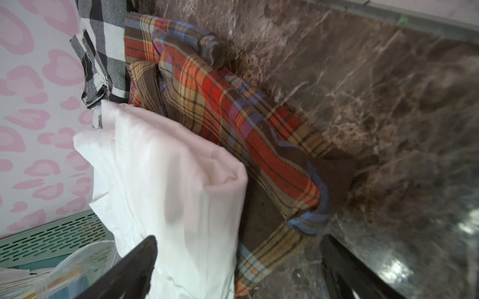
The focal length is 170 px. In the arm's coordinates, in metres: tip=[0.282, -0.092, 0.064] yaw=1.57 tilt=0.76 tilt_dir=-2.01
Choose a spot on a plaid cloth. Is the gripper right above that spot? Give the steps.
Plaid cloth: at (227, 102)
Spot straight below the gripper: (281, 209)
Error right in the image: about -0.019 m
Error up in the image: about 0.075 m
Image right, in the arm's axes = (cos(yaw), sin(yaw)) = (cos(1.57), sin(1.57)) = (0.001, 1.000)
Image up, in the arm's axes = (-sin(yaw), cos(yaw)) = (-1.000, 0.001)
Move = error right * image right + error up * image up = -0.019 * (0.001, 1.000) + 0.075 * (-1.000, 0.001) = (-0.075, -0.019) m
New position = tip + move = (0.282, -0.092) + (-0.075, -0.019) = (0.207, -0.111) m
Length of the move = sqrt((-0.075)^2 + (-0.019)^2) = 0.077 m
Lined up (within 0.02 m)? 0.077 >= 0.02, so no
